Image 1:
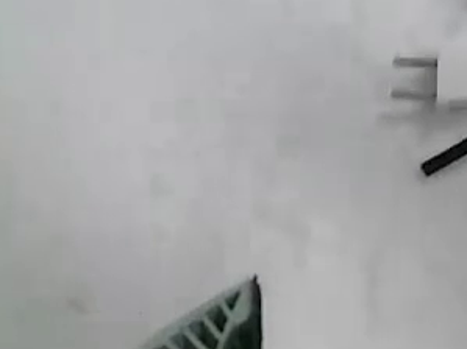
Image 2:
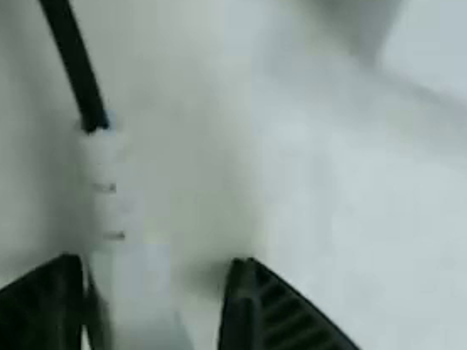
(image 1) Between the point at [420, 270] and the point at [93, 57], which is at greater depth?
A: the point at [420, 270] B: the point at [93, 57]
B
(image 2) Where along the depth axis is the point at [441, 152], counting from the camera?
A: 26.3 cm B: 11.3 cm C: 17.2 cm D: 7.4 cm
B
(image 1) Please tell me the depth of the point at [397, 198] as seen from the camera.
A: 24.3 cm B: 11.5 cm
A
